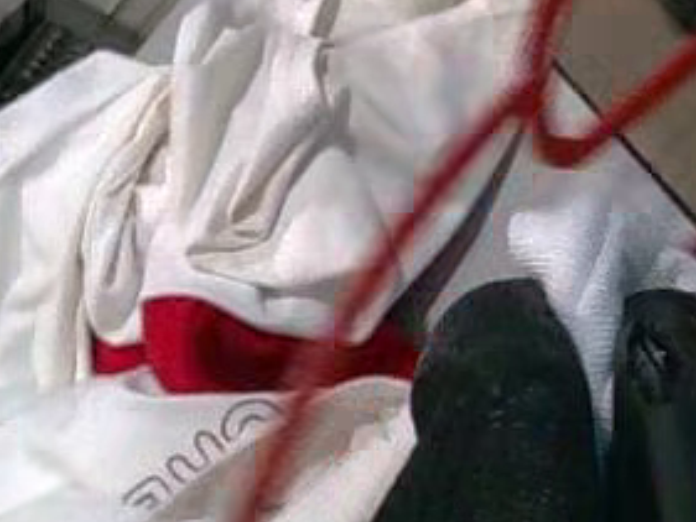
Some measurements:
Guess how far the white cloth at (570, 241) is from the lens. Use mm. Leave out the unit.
89
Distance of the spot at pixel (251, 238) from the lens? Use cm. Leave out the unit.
32.3
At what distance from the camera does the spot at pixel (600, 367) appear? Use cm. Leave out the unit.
8.0
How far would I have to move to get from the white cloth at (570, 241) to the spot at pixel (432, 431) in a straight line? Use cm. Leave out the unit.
2.6
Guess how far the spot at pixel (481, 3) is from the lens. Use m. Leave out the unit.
0.347
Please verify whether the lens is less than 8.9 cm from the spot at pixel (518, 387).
yes
